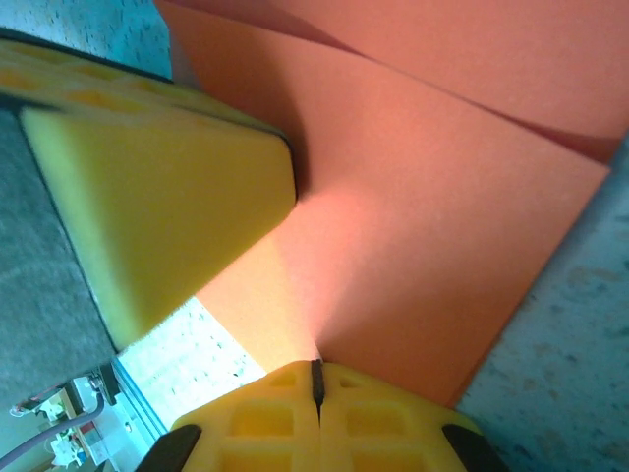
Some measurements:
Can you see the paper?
yes

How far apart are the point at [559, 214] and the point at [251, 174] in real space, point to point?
45 millimeters

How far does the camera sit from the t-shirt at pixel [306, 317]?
I don't see any t-shirt in this image.

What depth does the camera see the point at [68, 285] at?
51 millimeters, roughly.

